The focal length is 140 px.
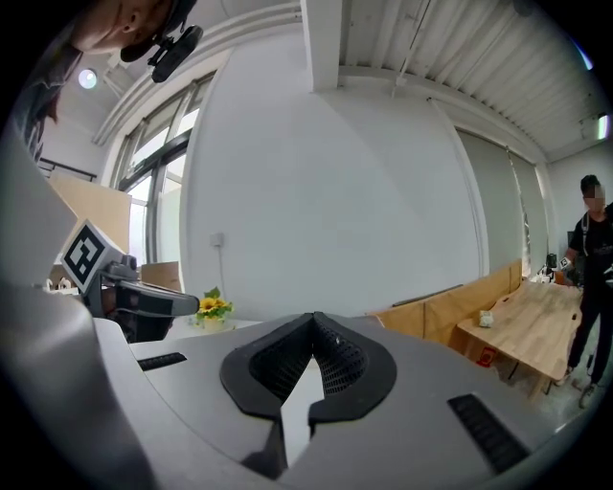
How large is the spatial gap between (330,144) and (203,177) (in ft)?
3.149

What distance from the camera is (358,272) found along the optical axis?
32.26 inches

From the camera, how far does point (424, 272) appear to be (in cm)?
79.8

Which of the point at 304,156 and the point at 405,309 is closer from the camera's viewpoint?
the point at 405,309

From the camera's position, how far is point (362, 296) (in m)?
0.815

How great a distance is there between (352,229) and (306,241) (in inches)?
11.19

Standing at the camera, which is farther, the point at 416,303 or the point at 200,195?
the point at 200,195

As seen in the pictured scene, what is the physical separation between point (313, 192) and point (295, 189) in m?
0.115

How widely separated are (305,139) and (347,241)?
738mm

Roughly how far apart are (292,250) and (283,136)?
31.01 inches

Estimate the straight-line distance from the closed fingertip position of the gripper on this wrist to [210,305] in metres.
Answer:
0.740

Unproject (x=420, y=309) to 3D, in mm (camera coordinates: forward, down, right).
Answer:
(716, 402, 662)

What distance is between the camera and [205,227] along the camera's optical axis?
0.882 metres

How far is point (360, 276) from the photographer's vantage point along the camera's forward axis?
0.818 metres

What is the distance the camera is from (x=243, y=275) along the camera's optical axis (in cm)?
85.7

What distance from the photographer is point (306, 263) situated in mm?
835

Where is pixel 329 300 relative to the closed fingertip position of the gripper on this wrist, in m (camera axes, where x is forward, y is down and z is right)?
(0.717, 0.288, 0.111)

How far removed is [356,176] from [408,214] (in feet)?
1.342

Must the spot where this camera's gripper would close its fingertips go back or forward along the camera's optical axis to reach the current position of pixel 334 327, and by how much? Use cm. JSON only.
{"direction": "back", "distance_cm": 2.2}

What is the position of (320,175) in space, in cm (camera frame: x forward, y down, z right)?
(84.0, -42.1, 5.5)

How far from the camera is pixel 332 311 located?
0.821m

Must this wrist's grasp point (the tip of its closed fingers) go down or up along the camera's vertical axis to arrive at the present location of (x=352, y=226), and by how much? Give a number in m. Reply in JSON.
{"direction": "up", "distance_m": 0.156}

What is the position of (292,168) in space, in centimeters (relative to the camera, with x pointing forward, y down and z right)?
(85.0, -47.5, -11.9)

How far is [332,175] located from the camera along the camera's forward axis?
0.836 metres
